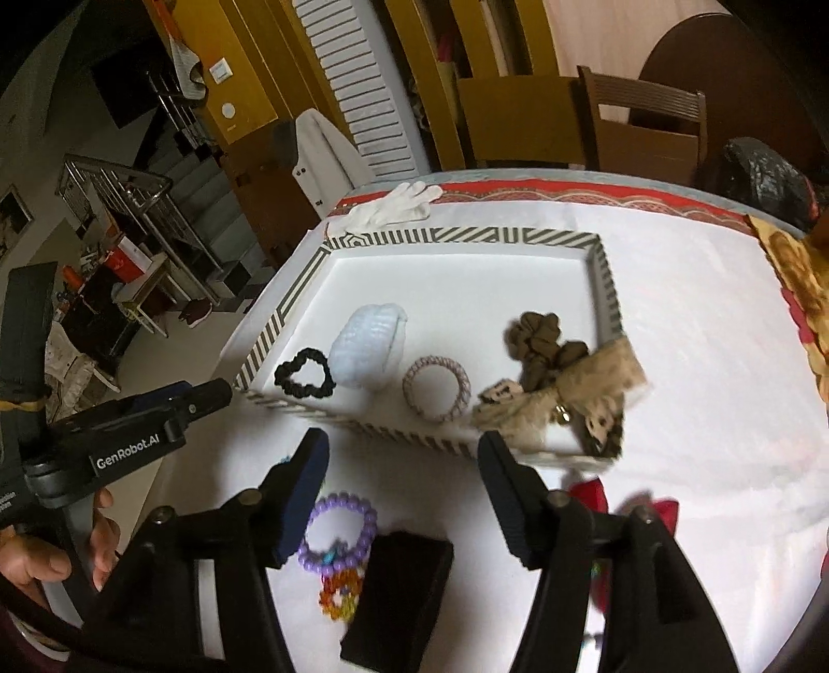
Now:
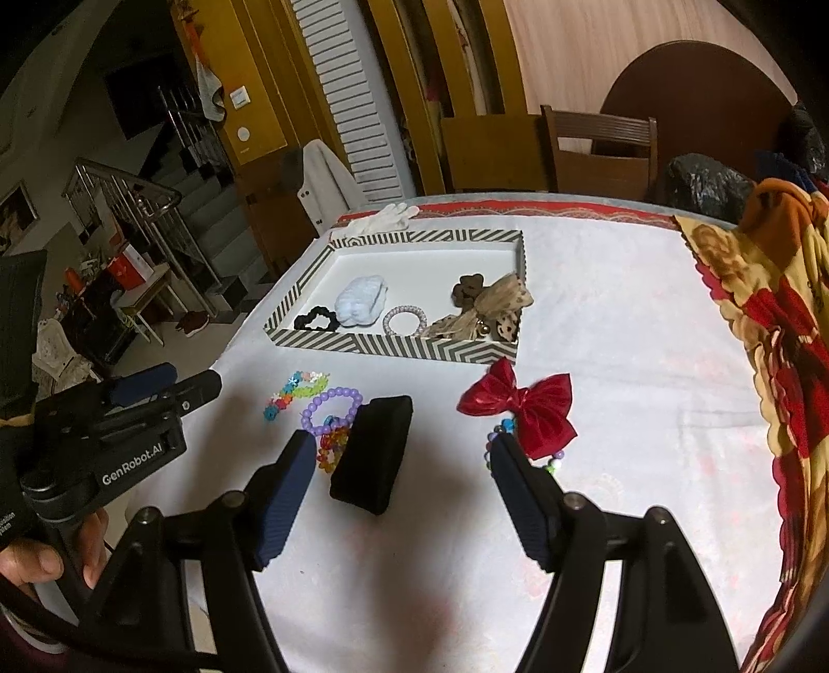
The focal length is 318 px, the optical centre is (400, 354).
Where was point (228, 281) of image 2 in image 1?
[229, 266]
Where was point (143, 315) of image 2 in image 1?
[144, 307]
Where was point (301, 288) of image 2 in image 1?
[285, 316]
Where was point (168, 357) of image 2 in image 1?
[172, 349]
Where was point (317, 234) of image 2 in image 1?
[316, 220]
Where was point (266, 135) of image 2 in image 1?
[254, 109]
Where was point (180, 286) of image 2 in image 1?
[180, 274]
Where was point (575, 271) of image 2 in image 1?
[666, 298]
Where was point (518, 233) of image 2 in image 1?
[593, 238]
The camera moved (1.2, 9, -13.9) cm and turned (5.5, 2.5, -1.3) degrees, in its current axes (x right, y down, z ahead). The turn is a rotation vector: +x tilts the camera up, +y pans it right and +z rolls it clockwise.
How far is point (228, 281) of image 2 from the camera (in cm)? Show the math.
Same point in image 1: (229, 266)
Lens distortion: too large to triangulate
Depth ≈ 212.9 cm
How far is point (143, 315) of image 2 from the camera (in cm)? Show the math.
Same point in image 1: (144, 307)
Lens distortion: too large to triangulate
Depth ≈ 232.1 cm
